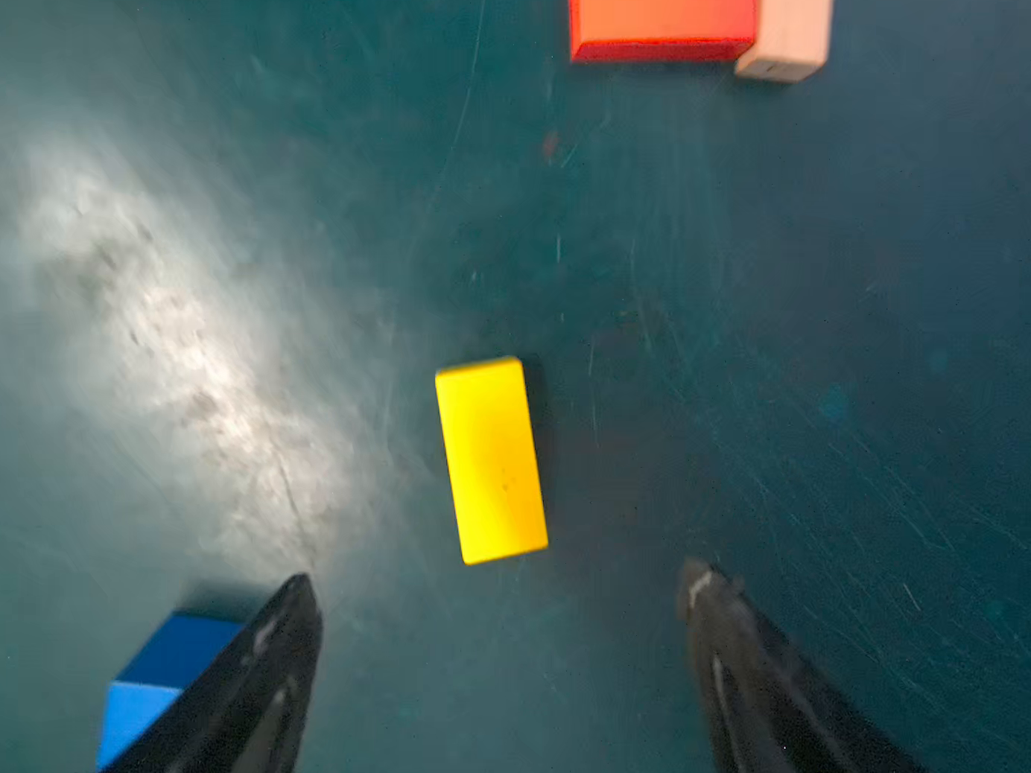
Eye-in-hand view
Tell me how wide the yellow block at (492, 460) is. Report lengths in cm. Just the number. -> 3.0
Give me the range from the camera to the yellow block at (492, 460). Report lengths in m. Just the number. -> 0.168
